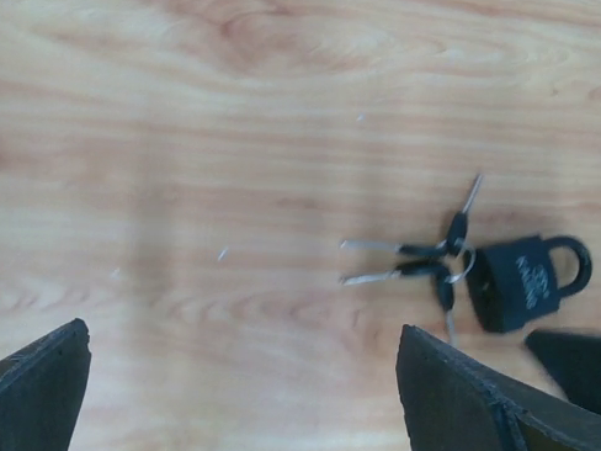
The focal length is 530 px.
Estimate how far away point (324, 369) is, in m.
0.33
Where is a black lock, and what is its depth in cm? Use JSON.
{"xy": [511, 276], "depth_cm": 32.7}
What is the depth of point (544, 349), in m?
0.24
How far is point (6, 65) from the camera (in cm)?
30.8
